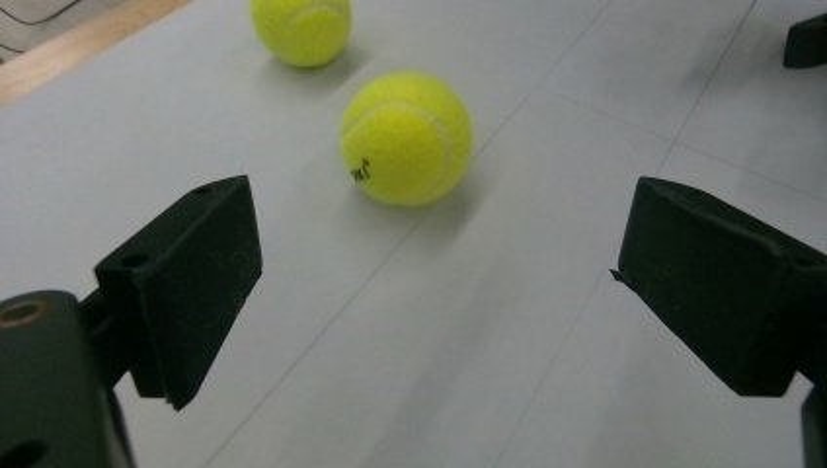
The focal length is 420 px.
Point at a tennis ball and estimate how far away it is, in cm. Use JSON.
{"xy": [406, 119], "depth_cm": 18.5}
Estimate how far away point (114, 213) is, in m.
0.24
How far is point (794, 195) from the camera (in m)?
0.23
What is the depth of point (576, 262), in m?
0.21
